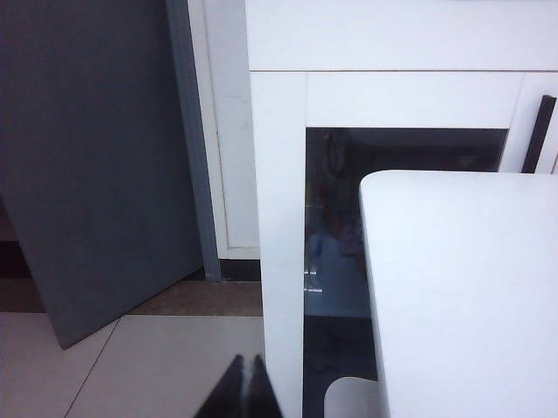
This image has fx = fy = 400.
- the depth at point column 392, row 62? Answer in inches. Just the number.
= 18.7
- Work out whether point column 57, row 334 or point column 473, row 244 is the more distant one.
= point column 57, row 334
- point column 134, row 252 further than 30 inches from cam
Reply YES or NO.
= YES
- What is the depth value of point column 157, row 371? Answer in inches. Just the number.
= 44.7
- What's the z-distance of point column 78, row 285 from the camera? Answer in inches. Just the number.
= 47.1
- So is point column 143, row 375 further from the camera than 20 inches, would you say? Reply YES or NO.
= YES
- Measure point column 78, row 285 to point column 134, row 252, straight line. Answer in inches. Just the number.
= 7.5
